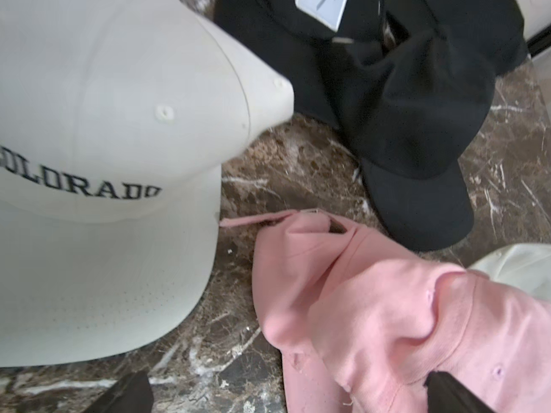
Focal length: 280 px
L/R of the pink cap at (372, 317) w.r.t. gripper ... right
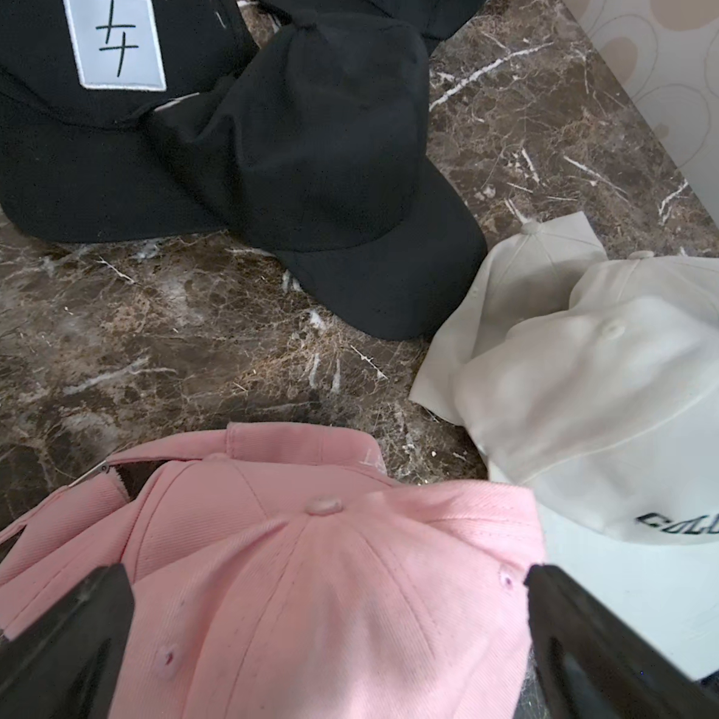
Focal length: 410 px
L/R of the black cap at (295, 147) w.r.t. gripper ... left
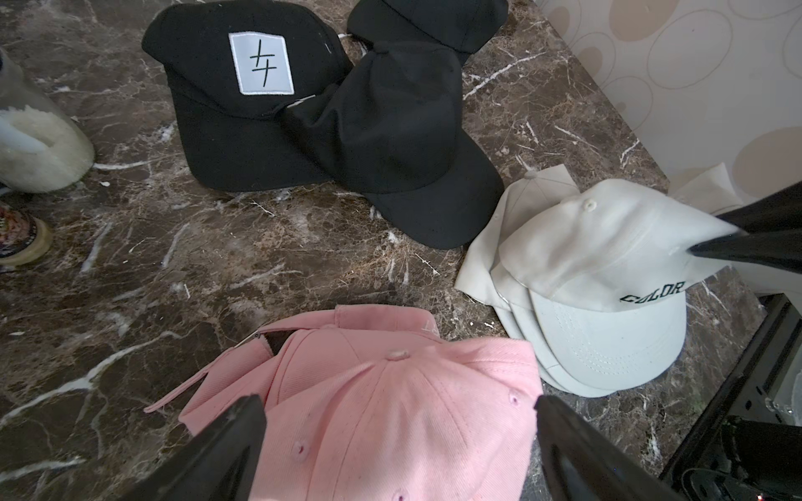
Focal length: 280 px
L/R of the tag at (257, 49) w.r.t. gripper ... left
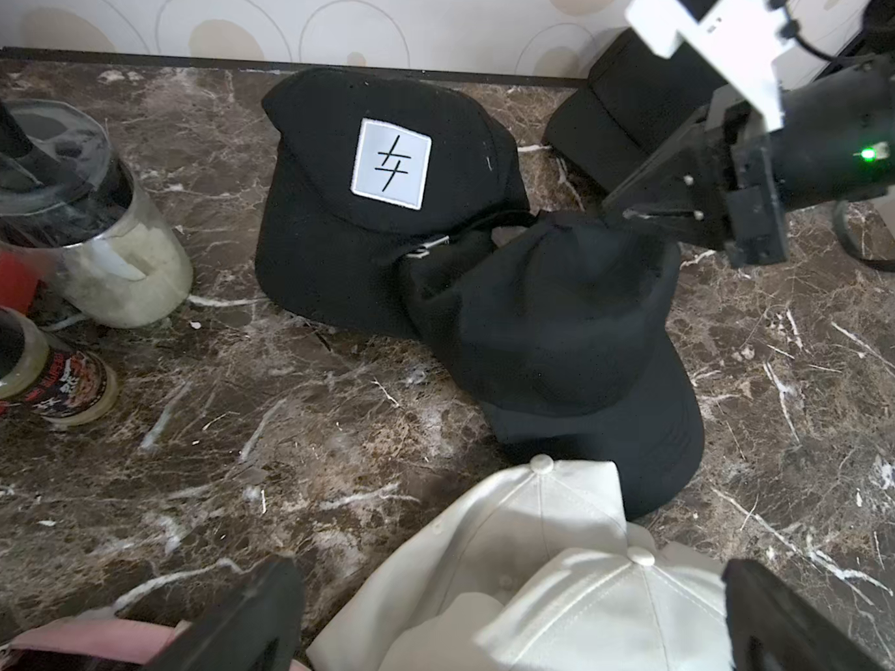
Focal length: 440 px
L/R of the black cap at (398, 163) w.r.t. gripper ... left
